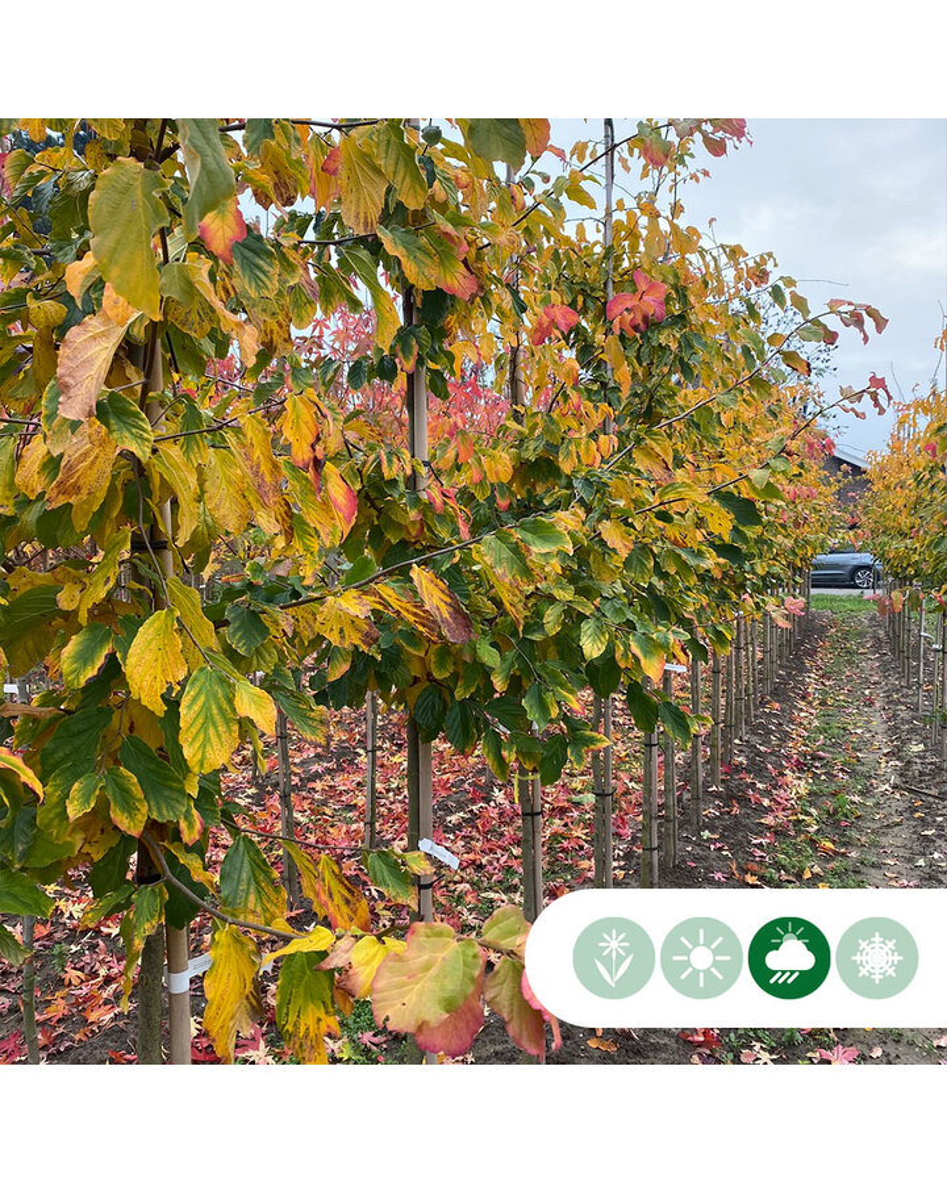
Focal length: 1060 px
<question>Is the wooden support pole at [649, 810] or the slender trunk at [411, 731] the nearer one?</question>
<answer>the slender trunk</answer>
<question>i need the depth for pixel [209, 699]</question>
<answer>roughly 1.75m</answer>
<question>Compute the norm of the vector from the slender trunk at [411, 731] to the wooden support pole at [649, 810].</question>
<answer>roughly 1.80m</answer>
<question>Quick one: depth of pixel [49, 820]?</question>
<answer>roughly 1.82m</answer>
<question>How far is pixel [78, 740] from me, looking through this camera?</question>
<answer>roughly 1.85m</answer>
